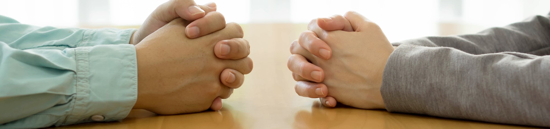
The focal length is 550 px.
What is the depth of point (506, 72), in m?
0.548
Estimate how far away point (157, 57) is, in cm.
61.2
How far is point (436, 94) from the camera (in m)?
0.584
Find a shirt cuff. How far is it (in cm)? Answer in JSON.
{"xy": [104, 83], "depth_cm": 55.9}
